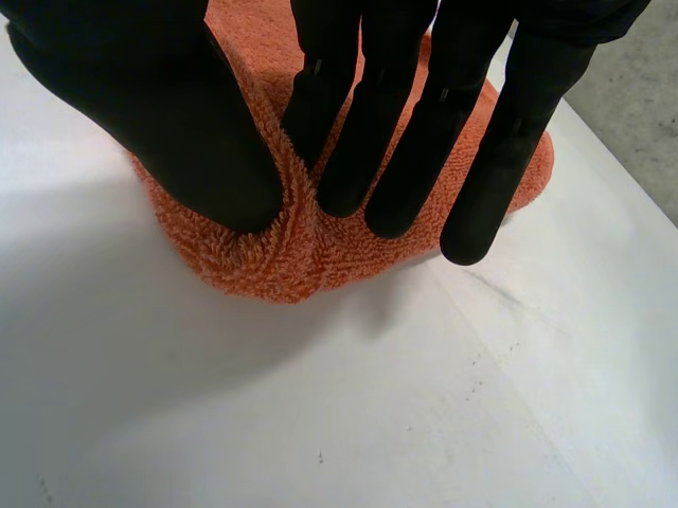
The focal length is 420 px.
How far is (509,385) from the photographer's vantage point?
179mm

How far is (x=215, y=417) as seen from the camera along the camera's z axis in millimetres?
124

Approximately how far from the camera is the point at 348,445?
137 millimetres

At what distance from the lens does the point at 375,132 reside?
5.18 inches

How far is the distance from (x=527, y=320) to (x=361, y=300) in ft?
0.319

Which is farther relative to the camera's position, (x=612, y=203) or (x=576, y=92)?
(x=576, y=92)

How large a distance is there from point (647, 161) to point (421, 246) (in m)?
0.562

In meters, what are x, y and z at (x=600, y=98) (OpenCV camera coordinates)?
(0.373, -0.214, 0.582)

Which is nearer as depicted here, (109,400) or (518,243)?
(109,400)

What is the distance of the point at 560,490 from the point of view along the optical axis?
168mm

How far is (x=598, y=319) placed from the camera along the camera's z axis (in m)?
0.244

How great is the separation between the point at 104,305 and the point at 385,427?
0.327 ft

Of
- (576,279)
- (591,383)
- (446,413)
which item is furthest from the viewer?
(576,279)

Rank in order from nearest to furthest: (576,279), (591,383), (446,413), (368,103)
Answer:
(368,103) < (446,413) < (591,383) < (576,279)

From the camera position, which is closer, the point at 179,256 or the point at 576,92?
the point at 179,256

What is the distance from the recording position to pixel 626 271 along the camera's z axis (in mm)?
316

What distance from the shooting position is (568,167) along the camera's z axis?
0.402m

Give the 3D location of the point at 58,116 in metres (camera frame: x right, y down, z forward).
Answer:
(-0.093, -0.045, 0.140)

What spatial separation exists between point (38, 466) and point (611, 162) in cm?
64.4

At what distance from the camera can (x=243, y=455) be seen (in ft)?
0.402

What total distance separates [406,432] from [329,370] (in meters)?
0.036

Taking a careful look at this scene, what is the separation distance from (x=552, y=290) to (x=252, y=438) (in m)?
0.188

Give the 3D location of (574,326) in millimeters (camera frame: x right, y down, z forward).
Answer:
(131, 42, 227)
